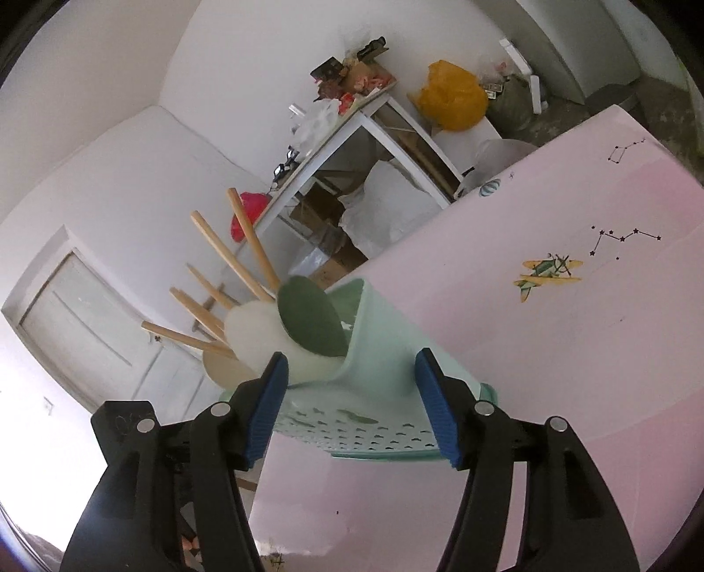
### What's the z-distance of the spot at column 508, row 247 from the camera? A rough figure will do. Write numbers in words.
nine inches

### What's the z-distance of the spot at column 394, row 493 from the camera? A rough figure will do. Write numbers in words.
seven inches

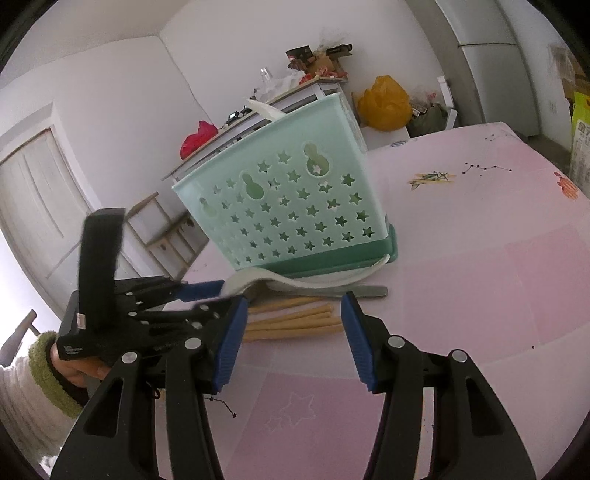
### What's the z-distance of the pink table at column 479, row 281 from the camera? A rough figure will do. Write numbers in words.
five inches

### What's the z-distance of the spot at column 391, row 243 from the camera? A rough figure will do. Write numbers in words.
eight inches

